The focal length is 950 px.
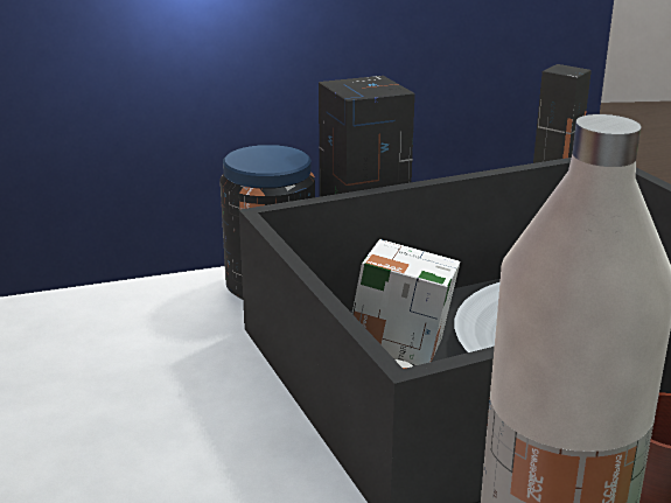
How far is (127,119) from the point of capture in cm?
116.8

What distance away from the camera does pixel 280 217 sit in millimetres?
836

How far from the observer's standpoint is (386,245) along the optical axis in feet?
2.551

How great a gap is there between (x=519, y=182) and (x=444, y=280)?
9.36 inches

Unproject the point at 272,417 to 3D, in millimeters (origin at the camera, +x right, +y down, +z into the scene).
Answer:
(-50, 132, 757)

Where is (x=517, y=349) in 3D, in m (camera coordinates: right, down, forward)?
(0.090, 0.049, 0.463)

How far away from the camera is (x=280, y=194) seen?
34.36 inches

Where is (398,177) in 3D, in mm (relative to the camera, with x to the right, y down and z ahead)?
(60, -70, 904)

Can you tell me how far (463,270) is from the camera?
945mm

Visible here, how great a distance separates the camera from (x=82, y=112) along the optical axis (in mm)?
1148

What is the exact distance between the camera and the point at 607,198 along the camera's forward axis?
433 millimetres

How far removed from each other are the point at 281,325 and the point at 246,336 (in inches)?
4.10

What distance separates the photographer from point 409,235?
0.900 m

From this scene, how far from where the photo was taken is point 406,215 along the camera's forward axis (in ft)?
2.920
